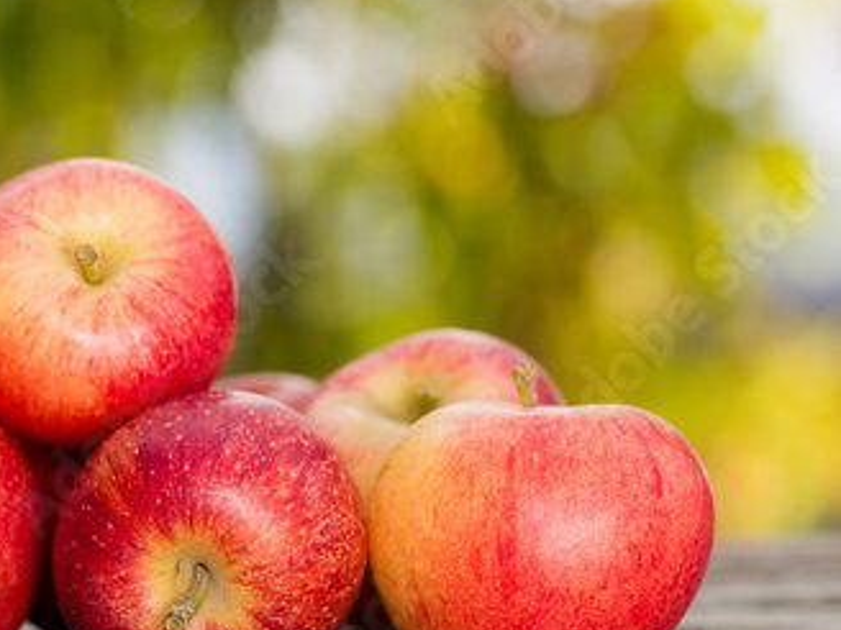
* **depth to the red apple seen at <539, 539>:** 0.431 m
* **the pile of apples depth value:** 0.430 m
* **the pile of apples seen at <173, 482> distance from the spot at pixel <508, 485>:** 0.073 m
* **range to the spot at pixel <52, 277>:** 0.451 m
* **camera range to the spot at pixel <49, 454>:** 0.474 m
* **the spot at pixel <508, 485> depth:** 0.434 m
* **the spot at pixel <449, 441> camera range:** 0.445 m
